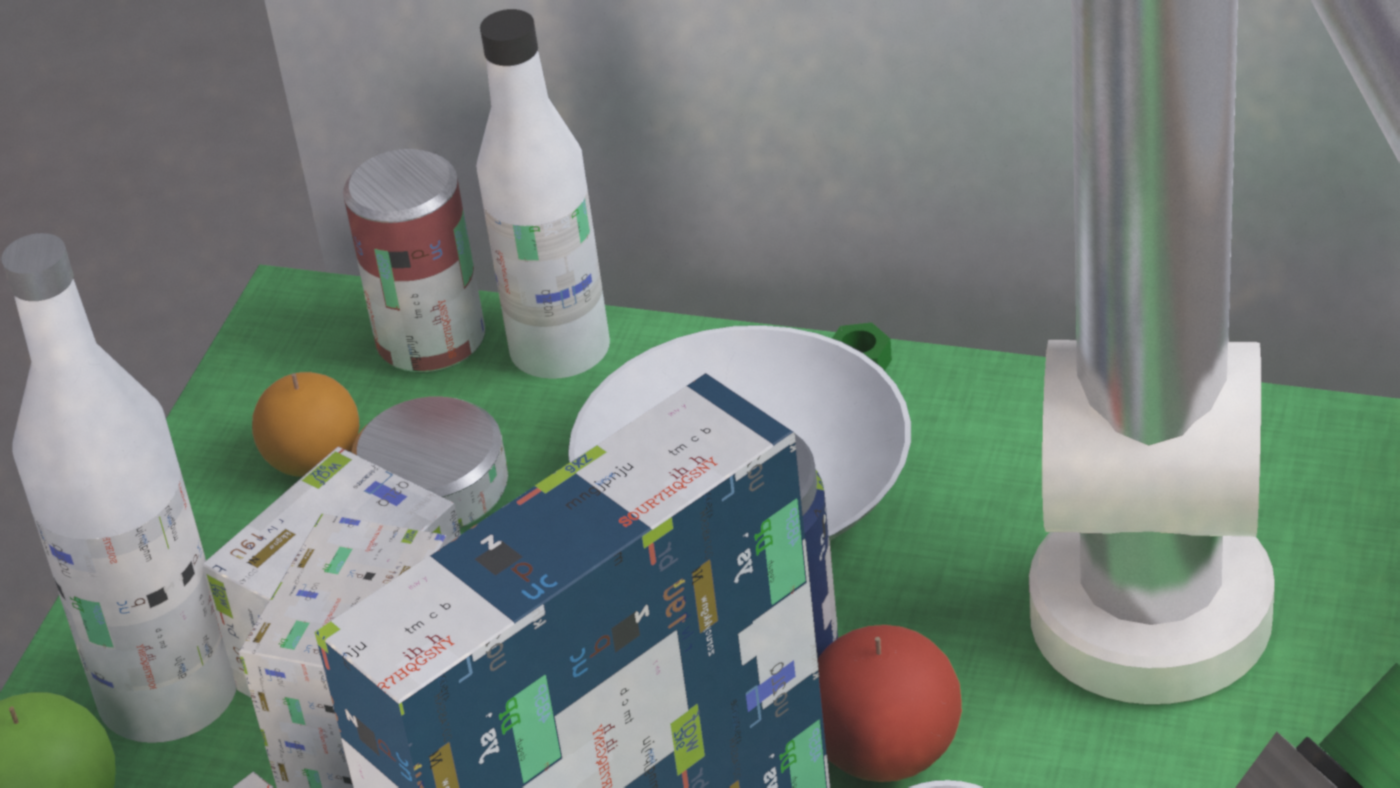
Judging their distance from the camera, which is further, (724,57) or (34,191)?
(34,191)

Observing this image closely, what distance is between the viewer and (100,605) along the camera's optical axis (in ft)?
5.033

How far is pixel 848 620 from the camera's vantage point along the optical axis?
1620 mm

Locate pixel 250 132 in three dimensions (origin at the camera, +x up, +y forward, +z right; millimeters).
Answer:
(284, 3304, -487)

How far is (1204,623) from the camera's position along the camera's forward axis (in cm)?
154.7

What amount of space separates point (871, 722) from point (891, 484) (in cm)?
18.7

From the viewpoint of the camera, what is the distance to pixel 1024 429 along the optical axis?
5.638ft

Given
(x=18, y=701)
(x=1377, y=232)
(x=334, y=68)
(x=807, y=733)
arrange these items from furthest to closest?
(x=334, y=68), (x=1377, y=232), (x=18, y=701), (x=807, y=733)

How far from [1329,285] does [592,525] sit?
2.267 ft

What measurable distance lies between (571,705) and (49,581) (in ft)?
5.345

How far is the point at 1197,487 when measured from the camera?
1.470 meters

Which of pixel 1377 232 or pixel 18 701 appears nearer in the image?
pixel 18 701

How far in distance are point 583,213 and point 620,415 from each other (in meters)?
0.117

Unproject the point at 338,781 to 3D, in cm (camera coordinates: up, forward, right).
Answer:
(-18.5, 145.4, -17.2)

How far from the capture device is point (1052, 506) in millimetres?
1488

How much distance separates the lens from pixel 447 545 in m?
1.257

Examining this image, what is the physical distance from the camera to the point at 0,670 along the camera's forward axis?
272.7 cm

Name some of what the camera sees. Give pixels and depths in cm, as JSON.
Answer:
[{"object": "bottle", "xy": [537, 212], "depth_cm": 170.7}]
